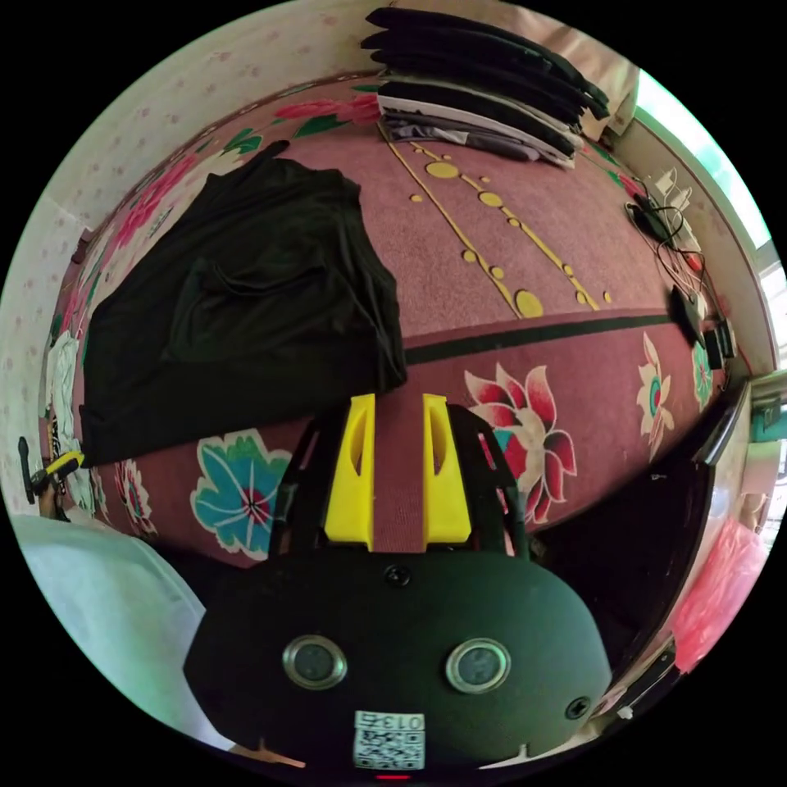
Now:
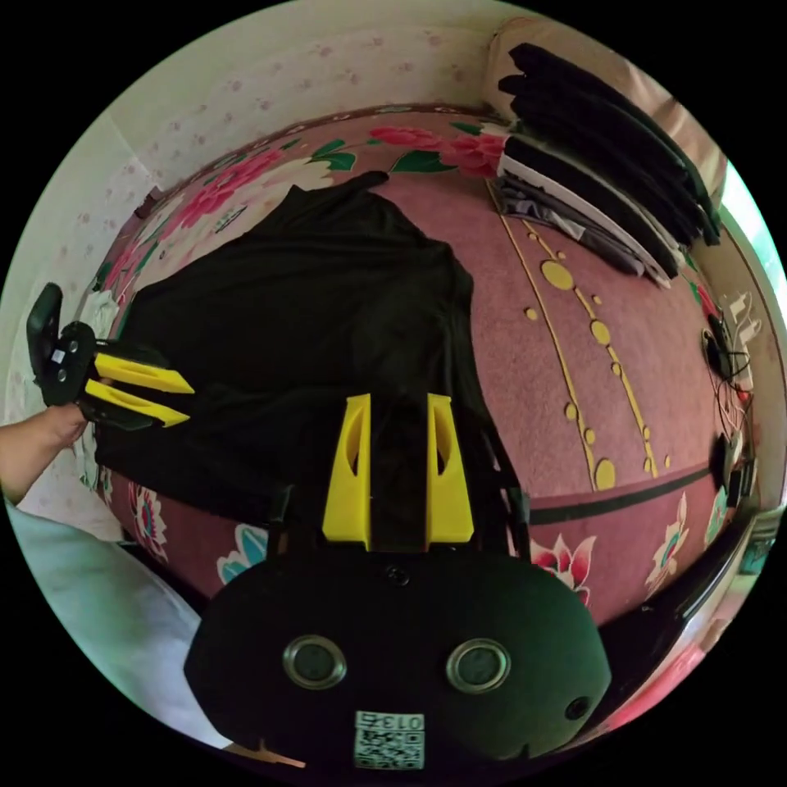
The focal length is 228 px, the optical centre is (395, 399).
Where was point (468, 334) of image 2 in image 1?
[359, 222]
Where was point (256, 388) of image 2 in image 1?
[198, 320]
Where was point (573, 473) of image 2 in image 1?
[488, 304]
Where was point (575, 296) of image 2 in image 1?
[460, 180]
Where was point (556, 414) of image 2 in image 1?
[453, 260]
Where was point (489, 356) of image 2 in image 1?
[380, 232]
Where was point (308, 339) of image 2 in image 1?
[233, 268]
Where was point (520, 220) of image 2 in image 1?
[408, 142]
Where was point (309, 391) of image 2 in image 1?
[237, 301]
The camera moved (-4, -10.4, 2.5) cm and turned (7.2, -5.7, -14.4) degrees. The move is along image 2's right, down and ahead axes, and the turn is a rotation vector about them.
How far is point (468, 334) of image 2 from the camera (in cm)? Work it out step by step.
Match in image 1: (359, 222)
Lens distortion: too large to triangulate
Estimated depth ≈ 20.1 cm
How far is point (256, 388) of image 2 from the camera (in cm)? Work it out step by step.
Match in image 1: (198, 320)
Lens distortion: too large to triangulate
Estimated depth ≈ 20.2 cm
